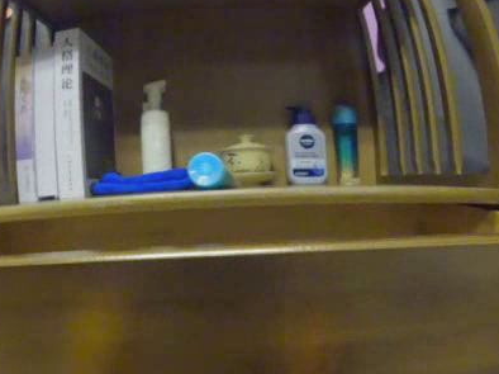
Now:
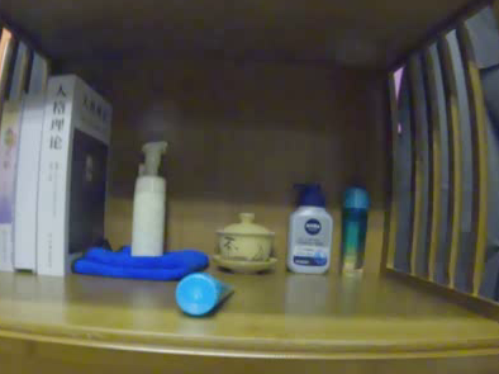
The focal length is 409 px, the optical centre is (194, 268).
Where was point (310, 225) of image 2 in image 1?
[305, 140]
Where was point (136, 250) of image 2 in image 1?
[147, 170]
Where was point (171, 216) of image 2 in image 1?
[176, 143]
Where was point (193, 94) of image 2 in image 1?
[183, 40]
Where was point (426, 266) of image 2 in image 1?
[415, 171]
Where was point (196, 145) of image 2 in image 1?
[193, 83]
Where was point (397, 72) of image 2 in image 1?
[366, 7]
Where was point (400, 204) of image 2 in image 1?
[385, 117]
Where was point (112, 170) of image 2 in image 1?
[117, 112]
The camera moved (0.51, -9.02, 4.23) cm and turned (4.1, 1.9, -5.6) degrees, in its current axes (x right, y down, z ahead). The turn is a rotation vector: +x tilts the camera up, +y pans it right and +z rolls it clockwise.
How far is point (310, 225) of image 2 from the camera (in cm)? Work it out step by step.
Match in image 1: (305, 140)
Lens distortion: too large to triangulate
Estimated depth ≈ 52.5 cm
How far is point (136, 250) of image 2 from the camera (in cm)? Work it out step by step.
Match in image 1: (147, 170)
Lens distortion: too large to triangulate
Estimated depth ≈ 53.7 cm
